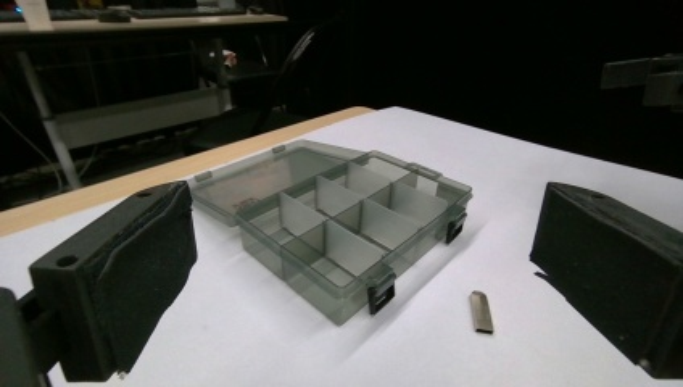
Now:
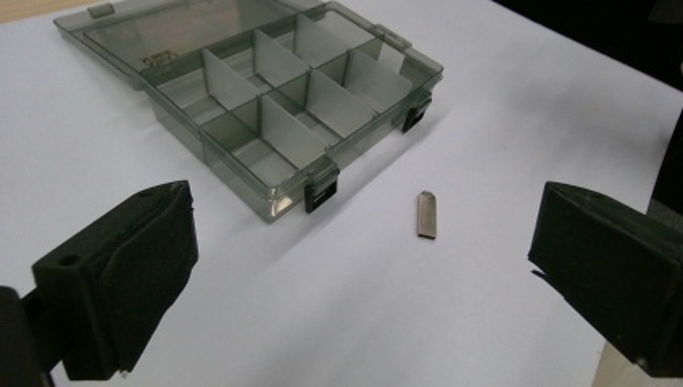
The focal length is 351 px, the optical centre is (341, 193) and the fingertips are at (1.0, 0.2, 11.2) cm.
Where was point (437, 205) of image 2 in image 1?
[489, 302]
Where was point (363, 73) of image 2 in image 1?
[405, 199]
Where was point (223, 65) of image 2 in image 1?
[295, 202]
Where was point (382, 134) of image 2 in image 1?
[428, 247]
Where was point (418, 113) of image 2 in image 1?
[456, 225]
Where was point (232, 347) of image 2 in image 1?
out of view
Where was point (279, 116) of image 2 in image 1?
[342, 235]
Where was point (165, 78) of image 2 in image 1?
[251, 215]
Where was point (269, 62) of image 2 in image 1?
[329, 198]
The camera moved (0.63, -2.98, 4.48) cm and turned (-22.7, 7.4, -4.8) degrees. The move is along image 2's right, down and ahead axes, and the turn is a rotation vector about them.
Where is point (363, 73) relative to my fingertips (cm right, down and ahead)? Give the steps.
Match in image 1: (405, 199)
Lens distortion: small
With the camera's turn undone = (405, 199) rotated by (22.7, -7.4, 4.8) degrees = (367, 58)
Shift in y = 58 - 73 = -15 px
Pixels from centre = 58 - 193 = -135 px
Depth = (focal length * move down - pixels from centre * move ahead) / shift = (351 * (-2.98) - (-135) * 4.48) / (-15) = (-1045.98 - (-604.8)) / (-15) = -441.18 / (-15) = 29.4 cm
Right of the camera = (x - centre x) * depth / focal length = (363 - 341) * 29.4 / 351 = 1.8 cm
Down from the camera = (y - centre y) * depth / focal length = (73 - 193) * 29.4 / 351 = -10.1 cm
Offset = (right, down, depth) - fingertips = (1.8, -10.1, 29.4) - (1.0, 0.2, 11.2) = (0.8, -10.3, 18.2) cm
Would the fingertips close on that exact spot? no
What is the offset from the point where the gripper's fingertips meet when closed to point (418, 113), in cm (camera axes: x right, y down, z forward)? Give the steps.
Match in image 1: (456, 225)
Lens distortion: small
With the camera's turn undone = (456, 225) rotated by (22.7, -7.4, 4.8) degrees = (413, 92)
Shift in y = 92 - 113 = -21 px
Pixels from centre = 92 - 193 = -101 px
Depth = (focal length * move down - pixels from centre * move ahead) / shift = (351 * (-2.98) - (-101) * 4.48) / (-21) = (-1045.98 - (-452.48)) / (-21) = -593.5 / (-21) = 28.3 cm
Right of the camera = (x - centre x) * depth / focal length = (418 - 341) * 28.3 / 351 = 6.2 cm
Down from the camera = (y - centre y) * depth / focal length = (113 - 193) * 28.3 / 351 = -6.5 cm
Offset = (right, down, depth) - fingertips = (6.2, -6.5, 28.3) - (1.0, 0.2, 11.2) = (5.2, -6.7, 17.1) cm
Would the fingertips close on that exact spot? no
